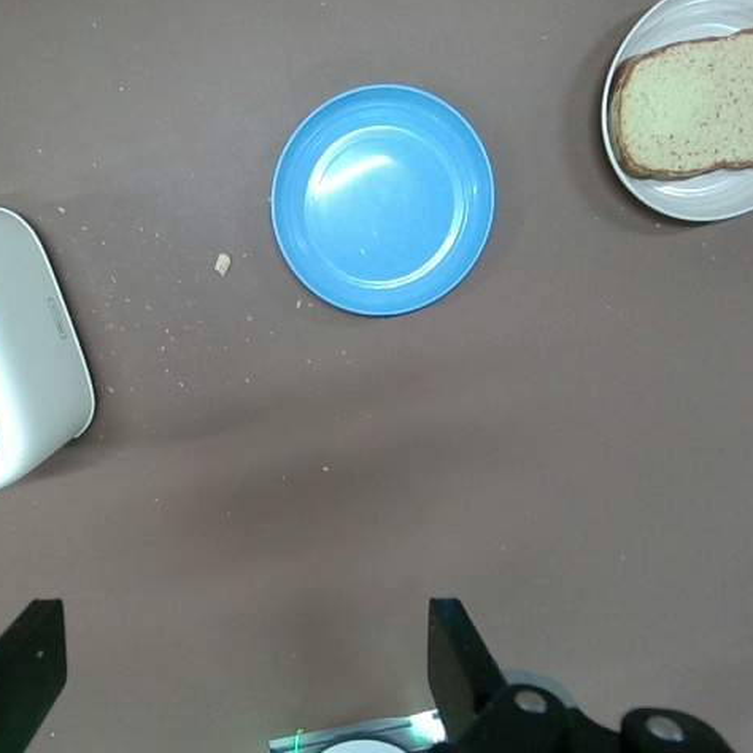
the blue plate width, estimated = 7.8 inches
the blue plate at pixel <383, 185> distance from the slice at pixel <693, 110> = 10.8 inches
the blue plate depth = 22.0 inches
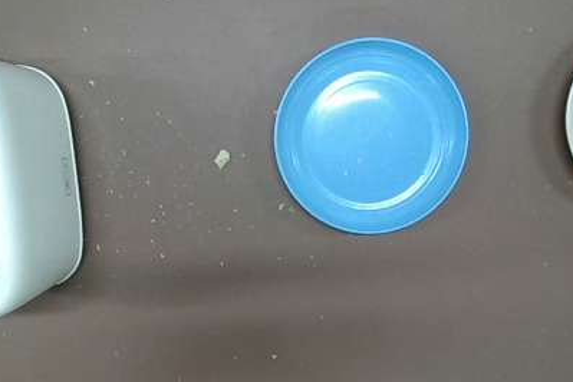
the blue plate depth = 23.0 inches
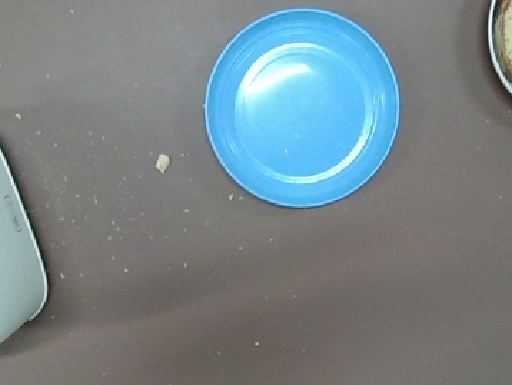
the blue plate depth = 22.8 inches
